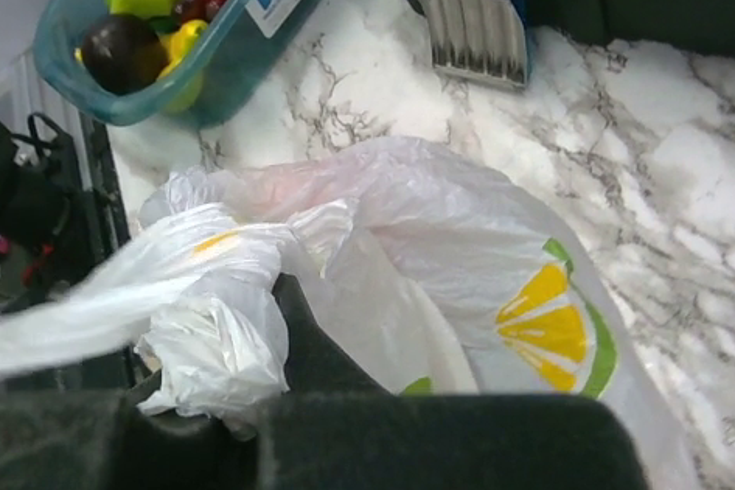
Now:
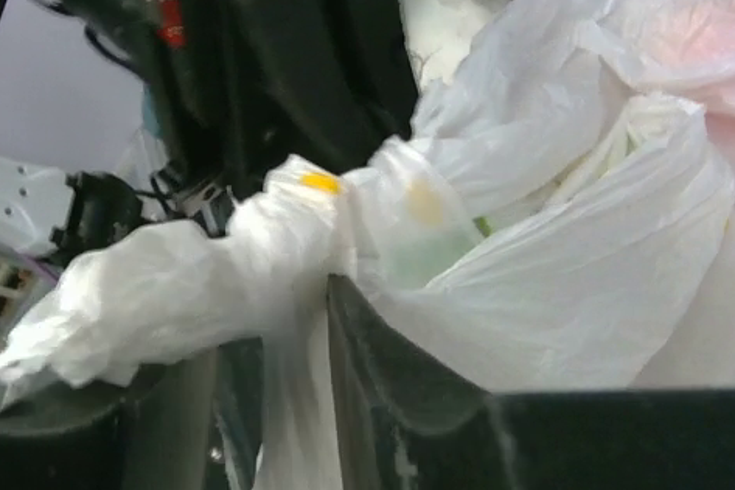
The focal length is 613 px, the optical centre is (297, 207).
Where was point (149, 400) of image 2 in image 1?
on the gripper
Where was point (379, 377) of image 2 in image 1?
on the gripper
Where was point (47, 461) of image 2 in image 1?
on the gripper
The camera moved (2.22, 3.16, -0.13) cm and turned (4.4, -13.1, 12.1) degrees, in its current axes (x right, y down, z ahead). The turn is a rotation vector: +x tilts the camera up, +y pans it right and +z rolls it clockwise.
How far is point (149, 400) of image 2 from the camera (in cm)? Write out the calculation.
Same point in image 1: it moves with the camera, so can't triangulate
Depth by eye ≈ 7.6 cm
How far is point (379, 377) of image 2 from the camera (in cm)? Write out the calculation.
Same point in image 1: it moves with the camera, so can't triangulate
Depth by eye ≈ 8.4 cm
